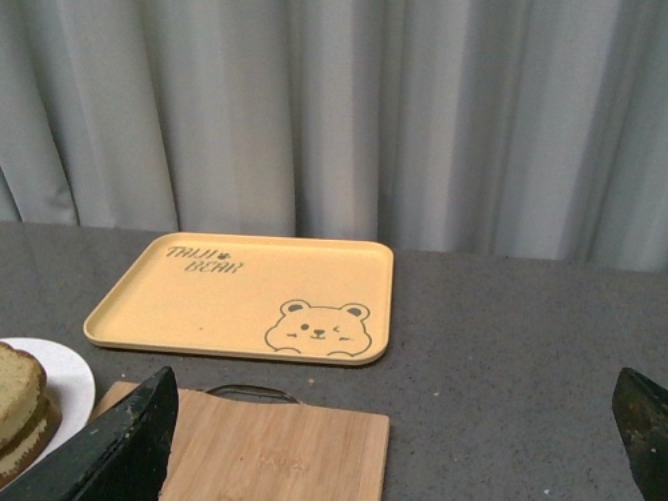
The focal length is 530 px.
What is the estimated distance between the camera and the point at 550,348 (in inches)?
20.59

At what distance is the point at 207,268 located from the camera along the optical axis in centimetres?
66.3

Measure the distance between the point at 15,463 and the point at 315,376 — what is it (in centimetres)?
24.2

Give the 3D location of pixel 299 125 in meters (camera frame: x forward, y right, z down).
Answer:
(0.671, -0.043, -0.156)

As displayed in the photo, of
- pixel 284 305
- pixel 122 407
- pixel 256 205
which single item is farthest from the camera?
pixel 256 205

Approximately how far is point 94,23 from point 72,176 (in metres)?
0.23

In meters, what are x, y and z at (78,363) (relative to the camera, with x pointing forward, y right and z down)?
(0.468, -0.226, 0.100)

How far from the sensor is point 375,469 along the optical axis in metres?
0.37

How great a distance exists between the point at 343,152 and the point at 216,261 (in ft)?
0.69

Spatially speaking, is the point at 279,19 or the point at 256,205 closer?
the point at 279,19

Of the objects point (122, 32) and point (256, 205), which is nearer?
point (122, 32)

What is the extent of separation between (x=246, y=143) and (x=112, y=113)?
16.6 cm

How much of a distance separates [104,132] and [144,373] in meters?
0.33

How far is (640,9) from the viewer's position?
1.810 ft

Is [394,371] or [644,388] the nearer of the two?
[644,388]

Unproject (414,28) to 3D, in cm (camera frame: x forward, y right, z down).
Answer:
(60.5, 9.1, -25.2)

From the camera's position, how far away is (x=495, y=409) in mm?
452

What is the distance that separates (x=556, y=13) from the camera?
56.5 centimetres

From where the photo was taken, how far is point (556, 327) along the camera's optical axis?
1.818 feet

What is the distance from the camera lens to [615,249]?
68.0cm

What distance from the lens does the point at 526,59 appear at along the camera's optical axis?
0.61 m

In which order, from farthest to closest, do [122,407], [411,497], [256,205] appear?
[256,205], [411,497], [122,407]

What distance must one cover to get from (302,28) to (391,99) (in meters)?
0.13
